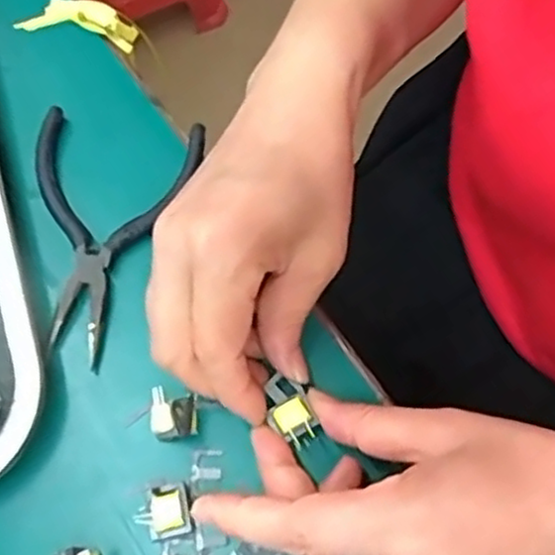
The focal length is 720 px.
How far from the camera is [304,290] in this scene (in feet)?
0.935

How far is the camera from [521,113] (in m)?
0.251

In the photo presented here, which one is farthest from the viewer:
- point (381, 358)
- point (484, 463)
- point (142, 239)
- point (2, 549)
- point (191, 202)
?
point (381, 358)

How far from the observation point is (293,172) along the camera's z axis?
25.8 centimetres

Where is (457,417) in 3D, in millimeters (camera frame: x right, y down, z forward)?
(68, 53, 269)

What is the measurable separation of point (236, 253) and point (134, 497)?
0.380 feet

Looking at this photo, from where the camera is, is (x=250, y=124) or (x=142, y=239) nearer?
(x=250, y=124)

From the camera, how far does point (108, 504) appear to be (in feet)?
0.965

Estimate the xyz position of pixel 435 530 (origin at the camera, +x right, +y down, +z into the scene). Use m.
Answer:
(0.050, 0.079, 0.225)

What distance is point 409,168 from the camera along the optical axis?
446mm

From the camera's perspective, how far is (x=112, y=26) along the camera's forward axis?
0.378 m

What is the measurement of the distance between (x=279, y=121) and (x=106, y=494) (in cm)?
16.4

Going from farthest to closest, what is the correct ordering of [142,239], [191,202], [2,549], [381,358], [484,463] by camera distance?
[381,358], [142,239], [2,549], [191,202], [484,463]

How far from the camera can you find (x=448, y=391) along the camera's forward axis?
421 mm

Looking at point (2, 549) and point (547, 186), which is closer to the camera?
point (547, 186)

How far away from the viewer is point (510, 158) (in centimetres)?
26.7

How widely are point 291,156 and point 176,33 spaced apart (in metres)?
1.026

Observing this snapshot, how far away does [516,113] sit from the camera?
253mm

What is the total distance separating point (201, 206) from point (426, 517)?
0.423ft

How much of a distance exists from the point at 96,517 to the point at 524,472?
16.7 cm

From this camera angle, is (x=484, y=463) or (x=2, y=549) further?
(x=2, y=549)

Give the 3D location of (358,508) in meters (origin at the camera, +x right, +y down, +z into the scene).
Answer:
(0.026, 0.075, 0.234)

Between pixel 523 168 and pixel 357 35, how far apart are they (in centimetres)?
8.8
